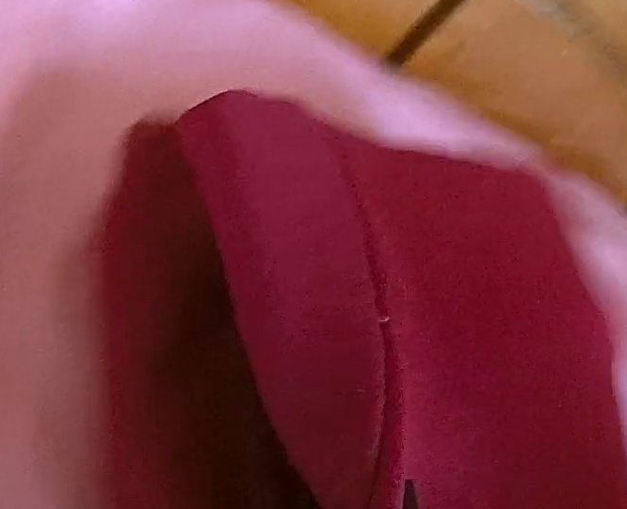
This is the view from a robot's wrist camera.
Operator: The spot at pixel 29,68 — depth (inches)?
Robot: 9.1
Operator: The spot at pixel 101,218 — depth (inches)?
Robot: 8.1
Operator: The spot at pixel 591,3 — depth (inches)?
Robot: 17.5
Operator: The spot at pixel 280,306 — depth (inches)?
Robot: 5.6
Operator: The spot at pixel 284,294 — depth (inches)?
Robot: 5.6
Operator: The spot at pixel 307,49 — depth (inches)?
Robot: 14.7
